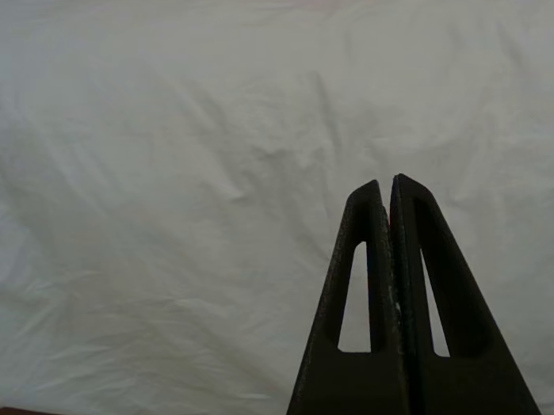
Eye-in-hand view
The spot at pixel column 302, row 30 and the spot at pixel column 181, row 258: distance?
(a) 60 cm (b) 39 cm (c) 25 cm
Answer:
(c)
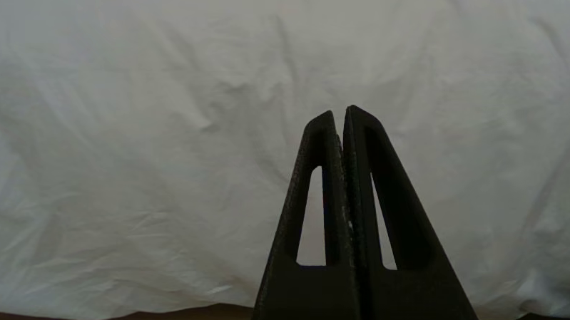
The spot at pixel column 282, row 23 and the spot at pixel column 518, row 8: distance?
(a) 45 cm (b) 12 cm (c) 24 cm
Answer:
(c)
